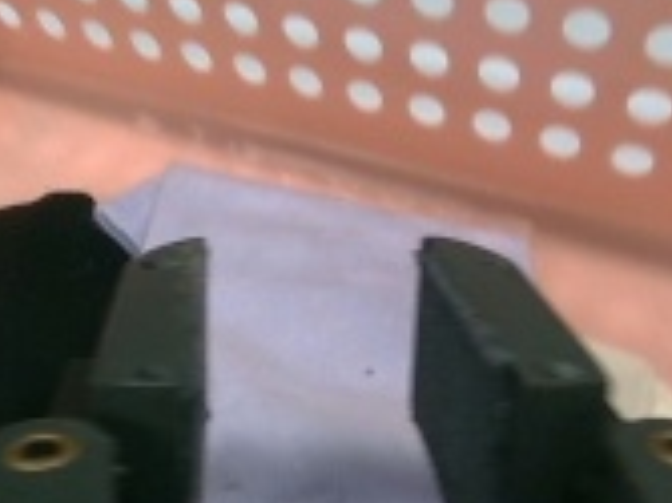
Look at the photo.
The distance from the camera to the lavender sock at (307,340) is 18 cm.
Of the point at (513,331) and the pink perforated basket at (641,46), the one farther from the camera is the pink perforated basket at (641,46).
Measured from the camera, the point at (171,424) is 7 cm away.
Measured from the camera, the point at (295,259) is 20 cm away.
